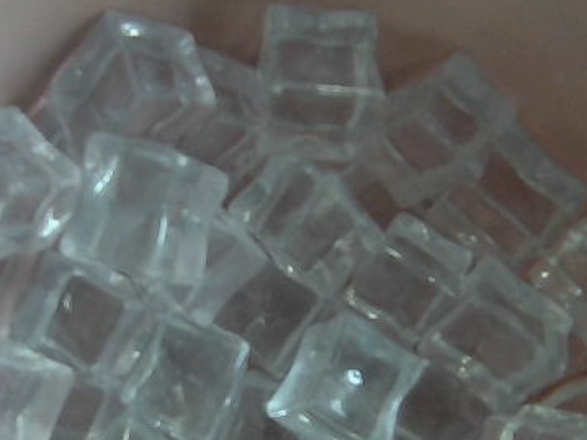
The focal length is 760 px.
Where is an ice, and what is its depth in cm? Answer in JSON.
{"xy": [144, 208], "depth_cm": 14.6}
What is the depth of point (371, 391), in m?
0.159
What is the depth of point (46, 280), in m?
0.150
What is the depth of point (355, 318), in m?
0.164
